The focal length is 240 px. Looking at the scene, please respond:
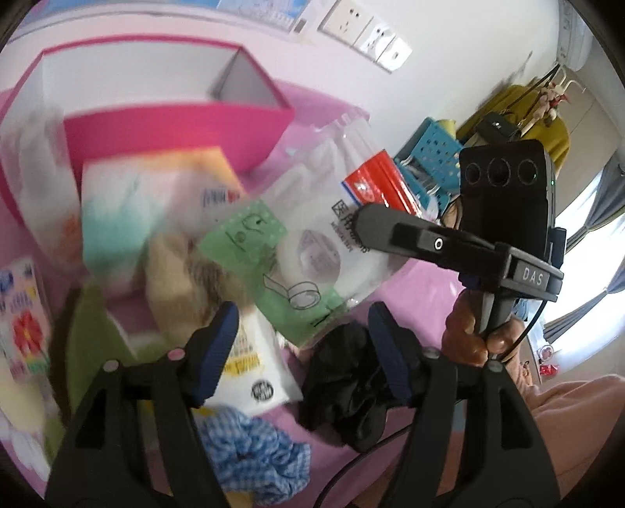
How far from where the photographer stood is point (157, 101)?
234mm

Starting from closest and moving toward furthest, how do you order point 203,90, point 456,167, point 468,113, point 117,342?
point 117,342 < point 203,90 < point 456,167 < point 468,113

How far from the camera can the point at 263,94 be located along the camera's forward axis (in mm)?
231

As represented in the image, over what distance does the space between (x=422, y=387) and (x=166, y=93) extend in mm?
393

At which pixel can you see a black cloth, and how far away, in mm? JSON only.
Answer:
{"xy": [343, 390], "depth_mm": 149}

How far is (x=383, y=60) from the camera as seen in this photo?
0.393 m

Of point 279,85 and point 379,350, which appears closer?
point 379,350

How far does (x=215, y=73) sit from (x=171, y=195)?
24.6 cm

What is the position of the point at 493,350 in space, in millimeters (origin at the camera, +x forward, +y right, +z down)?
(123, 142, 78)

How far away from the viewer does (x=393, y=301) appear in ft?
0.922

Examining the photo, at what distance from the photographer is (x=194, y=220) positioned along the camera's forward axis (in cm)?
14.3

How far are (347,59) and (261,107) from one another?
340 mm

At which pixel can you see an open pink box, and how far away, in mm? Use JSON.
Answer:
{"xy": [175, 129], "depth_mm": 148}

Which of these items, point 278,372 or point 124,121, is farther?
point 278,372

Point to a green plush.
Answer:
[90, 344]

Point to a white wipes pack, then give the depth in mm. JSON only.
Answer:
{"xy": [258, 371], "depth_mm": 154}

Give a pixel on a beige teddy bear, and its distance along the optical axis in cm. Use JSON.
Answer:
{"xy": [175, 281], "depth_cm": 12.5}

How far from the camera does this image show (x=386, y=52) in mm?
371

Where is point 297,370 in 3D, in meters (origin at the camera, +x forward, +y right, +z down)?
(0.175, -0.004, 0.101)

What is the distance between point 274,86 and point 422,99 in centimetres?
60.3

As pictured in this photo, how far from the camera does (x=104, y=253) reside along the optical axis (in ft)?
0.334

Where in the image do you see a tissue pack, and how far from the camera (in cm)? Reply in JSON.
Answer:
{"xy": [148, 203], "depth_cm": 12.8}

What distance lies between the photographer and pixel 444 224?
1014 mm
